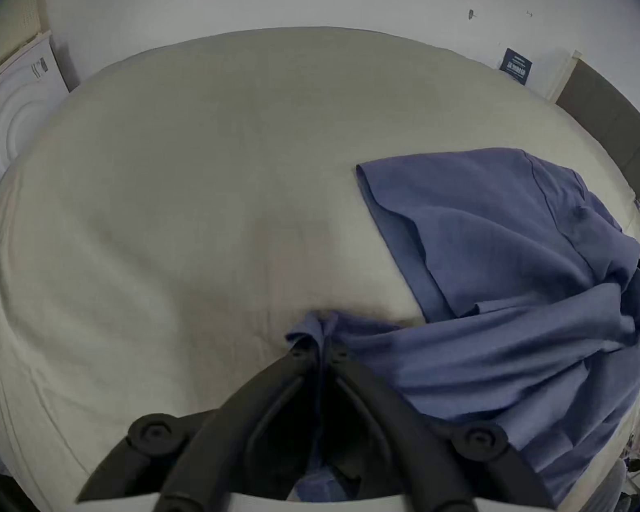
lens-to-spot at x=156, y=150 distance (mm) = 155
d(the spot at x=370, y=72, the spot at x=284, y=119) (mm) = 185
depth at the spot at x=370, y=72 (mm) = 249
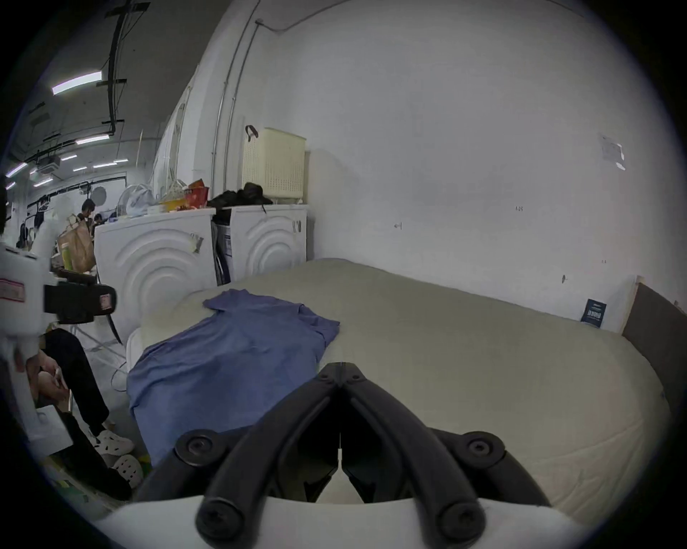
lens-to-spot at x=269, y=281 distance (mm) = 868
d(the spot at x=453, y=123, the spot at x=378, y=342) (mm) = 1109
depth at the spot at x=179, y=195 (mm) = 806
